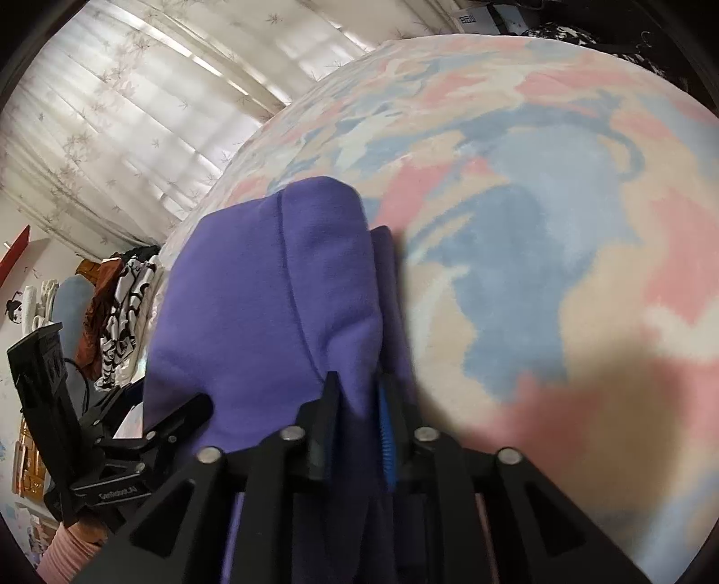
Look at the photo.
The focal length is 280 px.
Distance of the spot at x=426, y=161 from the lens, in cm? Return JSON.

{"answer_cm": 19.1}

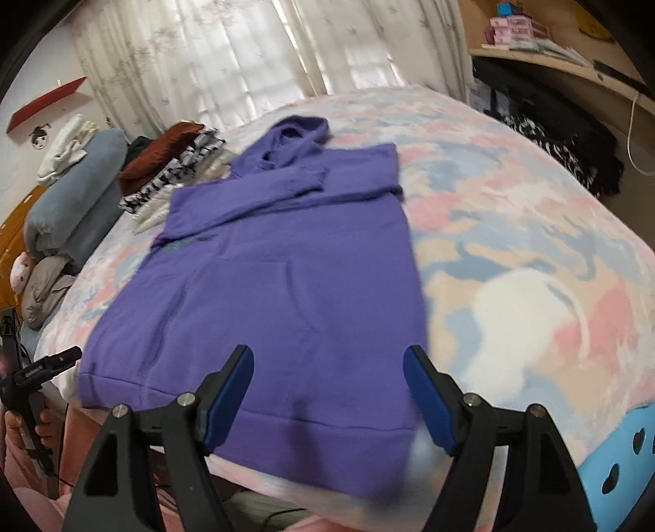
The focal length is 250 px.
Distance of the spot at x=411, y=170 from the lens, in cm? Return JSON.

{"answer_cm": 38.1}

